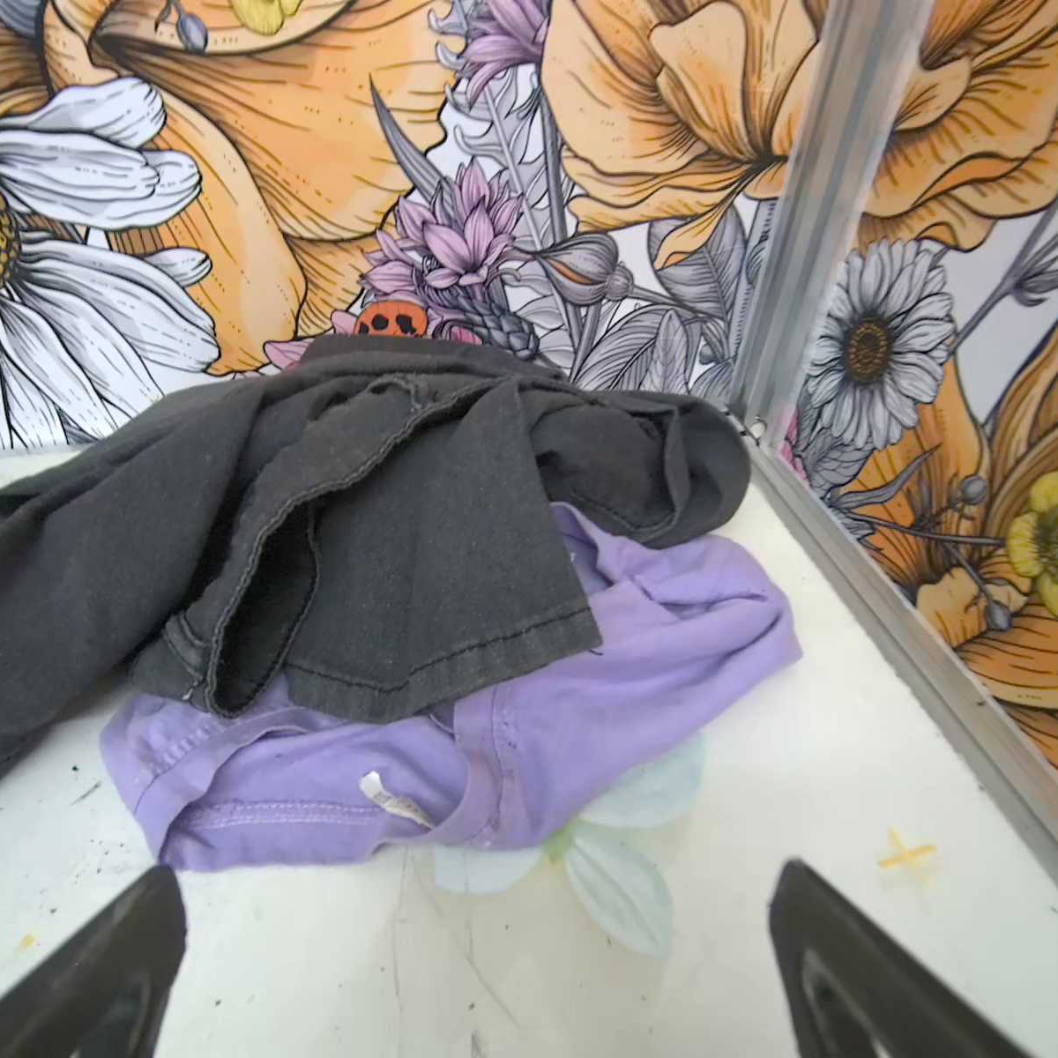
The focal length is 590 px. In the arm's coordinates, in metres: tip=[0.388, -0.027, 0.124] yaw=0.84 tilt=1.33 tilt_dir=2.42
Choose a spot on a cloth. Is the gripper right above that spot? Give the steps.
Cloth: at (242, 791)
Where the gripper would land: below the picture
Offset right in the picture ≈ -0.093 m
Offset up in the picture ≈ 0.082 m
Picture right, in the arm's axes = (cos(yaw), sin(yaw)) = (cos(0.84), sin(0.84)) = (0.667, 0.745)
Picture up, in the arm's axes = (-sin(yaw), cos(yaw)) = (-0.745, 0.667)
Move = offset right × picture right + offset up × picture up = -0.093 × (0.667, 0.745) + 0.082 × (-0.745, 0.667) = (-0.123, -0.015) m
New position = tip + move = (0.388, -0.027) + (-0.123, -0.015) = (0.265, -0.042) m
Length of the move = √((-0.123)² + (-0.015)²) = 0.124 m
Lined up (within 0.02 m)? 0.124 ≥ 0.02, so no
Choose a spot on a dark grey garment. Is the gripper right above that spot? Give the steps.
Dark grey garment: at (400, 560)
Where the gripper would land: below the picture
Offset right in the picture ≈ -0.032 m
Offset up in the picture ≈ 0.149 m
Picture right, in the arm's axes = (cos(yaw), sin(yaw)) = (cos(0.84), sin(0.84)) = (0.667, 0.745)
Picture up, in the arm's axes = (-sin(yaw), cos(yaw)) = (-0.745, 0.667)
Move = offset right × picture right + offset up × picture up = -0.032 × (0.667, 0.745) + 0.149 × (-0.745, 0.667) = (-0.132, 0.076) m
New position = tip + move = (0.388, -0.027) + (-0.132, 0.076) = (0.256, 0.049) m
Length of the move = √((-0.132)² + 0.076²) = 0.152 m
Lined up (within 0.02 m)? 0.152 ≥ 0.02, so no
